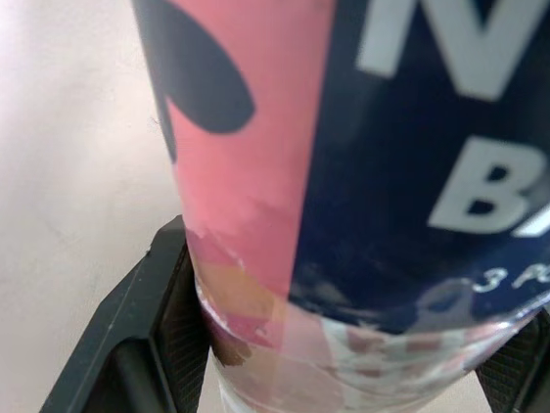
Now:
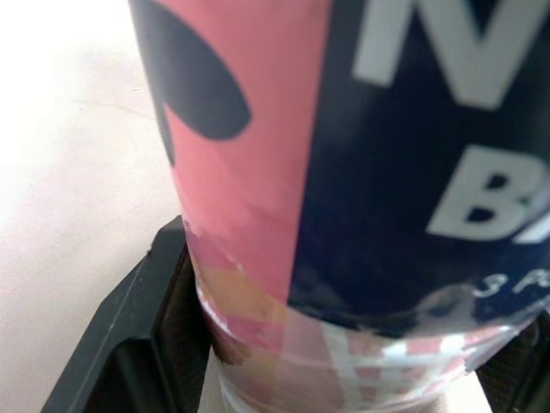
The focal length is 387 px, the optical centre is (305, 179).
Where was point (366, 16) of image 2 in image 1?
moved
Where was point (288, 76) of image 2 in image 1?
moved
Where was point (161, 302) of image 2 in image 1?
on the gripper
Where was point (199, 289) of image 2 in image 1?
on the gripper
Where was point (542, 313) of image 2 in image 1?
on the gripper
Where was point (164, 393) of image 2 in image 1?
on the gripper
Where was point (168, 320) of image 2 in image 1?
on the gripper
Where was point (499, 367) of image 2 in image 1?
on the gripper
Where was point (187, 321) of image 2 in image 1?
on the gripper
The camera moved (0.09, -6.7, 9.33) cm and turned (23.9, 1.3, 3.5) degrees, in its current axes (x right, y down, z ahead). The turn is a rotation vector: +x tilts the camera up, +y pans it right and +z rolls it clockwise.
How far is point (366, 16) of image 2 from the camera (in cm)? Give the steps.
Match in image 1: it moved, so can't triangulate
Estimated depth ≈ 3.5 cm
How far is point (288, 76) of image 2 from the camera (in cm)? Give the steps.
Match in image 1: it moved, so can't triangulate
Estimated depth ≈ 3.9 cm
